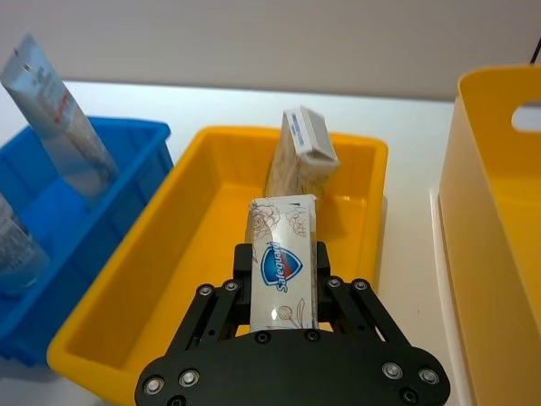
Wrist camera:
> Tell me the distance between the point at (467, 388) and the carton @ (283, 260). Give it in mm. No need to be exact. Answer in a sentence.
distance from the point at (467, 388) to the carton @ (283, 260) is roughly 182 mm
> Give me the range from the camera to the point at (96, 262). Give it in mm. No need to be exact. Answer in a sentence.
The z-distance from the camera to the point at (96, 262) is 296 mm.
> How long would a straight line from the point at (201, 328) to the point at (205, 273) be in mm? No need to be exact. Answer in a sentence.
The 3D distance between the point at (201, 328) and the point at (205, 273) comes to 177 mm.
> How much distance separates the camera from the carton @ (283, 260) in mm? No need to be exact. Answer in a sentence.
By my estimate, the carton @ (283, 260) is 154 mm from the camera.
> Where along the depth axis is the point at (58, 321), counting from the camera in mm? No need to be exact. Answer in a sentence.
The depth at the point at (58, 321) is 264 mm.
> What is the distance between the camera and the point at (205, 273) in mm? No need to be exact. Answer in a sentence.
Looking through the camera, the point at (205, 273) is about 314 mm away.
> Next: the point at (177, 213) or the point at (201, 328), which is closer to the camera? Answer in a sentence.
In the depth comparison of the point at (177, 213) and the point at (201, 328), the closer one is the point at (201, 328).
